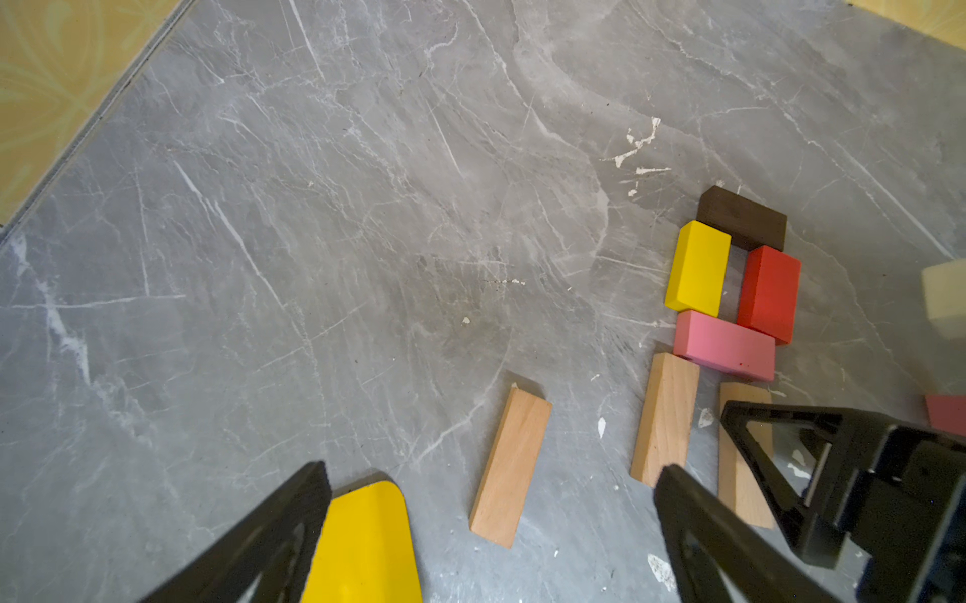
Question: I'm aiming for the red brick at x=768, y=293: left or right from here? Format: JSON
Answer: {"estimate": "right"}

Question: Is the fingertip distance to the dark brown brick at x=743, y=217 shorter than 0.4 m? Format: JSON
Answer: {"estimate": true}

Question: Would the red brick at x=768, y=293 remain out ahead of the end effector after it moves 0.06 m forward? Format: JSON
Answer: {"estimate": true}

